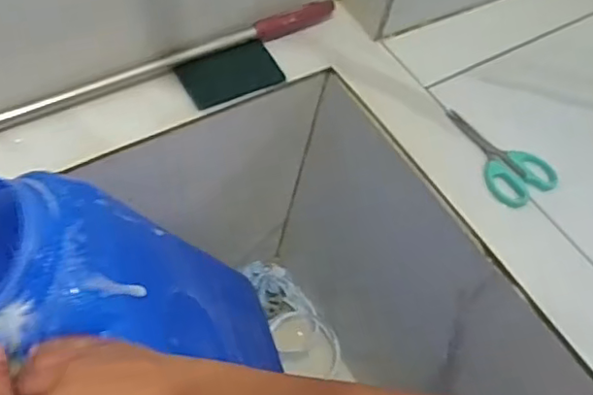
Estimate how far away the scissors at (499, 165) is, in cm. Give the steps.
Opposite edges: (445, 113), (557, 175)
True size across the line of sight ~ 12.8 cm
Apparent size = sqrt((557 - 445)**2 + (175 - 113)**2) = 128 px
Focal length ~ 600 px
Depth = focal length * true size / apparent size = 600 * 12.8 / 128 = 60.0 cm
